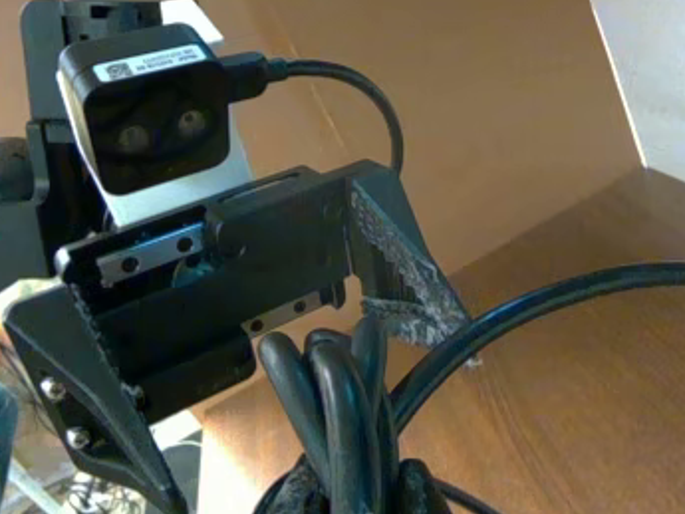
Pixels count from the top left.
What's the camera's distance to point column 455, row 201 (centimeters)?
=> I'd say 97.3 centimeters.
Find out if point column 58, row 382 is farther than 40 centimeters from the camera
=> no
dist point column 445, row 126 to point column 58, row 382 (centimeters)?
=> Best guess: 80.9 centimeters.
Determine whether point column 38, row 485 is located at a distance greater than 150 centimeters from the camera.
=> yes
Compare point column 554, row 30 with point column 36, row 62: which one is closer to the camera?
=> It's point column 36, row 62.
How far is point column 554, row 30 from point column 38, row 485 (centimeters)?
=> approx 252.7 centimeters
